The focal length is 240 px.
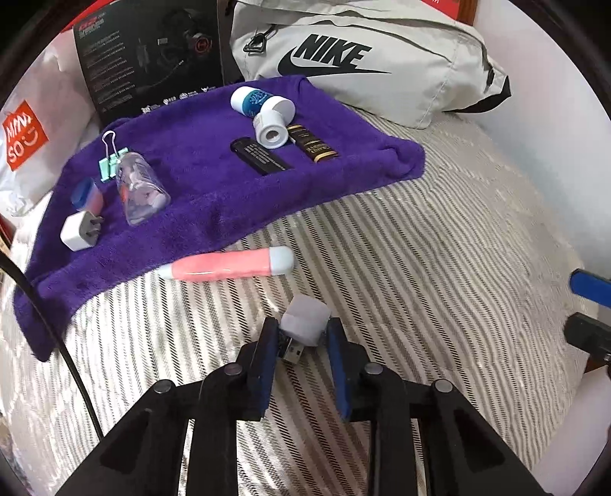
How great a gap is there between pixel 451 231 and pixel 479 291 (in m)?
0.057

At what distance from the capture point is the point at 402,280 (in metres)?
0.144

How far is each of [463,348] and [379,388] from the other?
0.326 ft

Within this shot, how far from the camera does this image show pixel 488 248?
163mm

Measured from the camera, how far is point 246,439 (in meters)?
0.095

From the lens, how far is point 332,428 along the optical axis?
0.327ft

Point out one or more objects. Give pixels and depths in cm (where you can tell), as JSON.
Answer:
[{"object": "white USB plug", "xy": [304, 324], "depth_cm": 11.0}, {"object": "charger", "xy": [80, 231]}, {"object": "purple towel", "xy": [214, 198], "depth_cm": 12.1}, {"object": "striped bedcover", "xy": [420, 267], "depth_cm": 14.9}, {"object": "pink tube", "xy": [229, 265], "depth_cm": 13.3}]

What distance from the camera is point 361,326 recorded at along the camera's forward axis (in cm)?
12.9

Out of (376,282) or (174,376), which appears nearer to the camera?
(174,376)

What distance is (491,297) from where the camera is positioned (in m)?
0.139

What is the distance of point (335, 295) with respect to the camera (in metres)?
0.138

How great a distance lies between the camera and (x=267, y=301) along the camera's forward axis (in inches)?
5.31

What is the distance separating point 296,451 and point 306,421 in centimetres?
1.9

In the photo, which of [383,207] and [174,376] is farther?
[383,207]

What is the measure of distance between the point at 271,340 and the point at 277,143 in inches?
6.81

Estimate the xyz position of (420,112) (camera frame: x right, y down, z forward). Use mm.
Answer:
(153, -197, 228)

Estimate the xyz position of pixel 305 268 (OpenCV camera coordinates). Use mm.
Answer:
(2, 2, 146)

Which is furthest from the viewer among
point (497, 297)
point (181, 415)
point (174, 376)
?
point (497, 297)
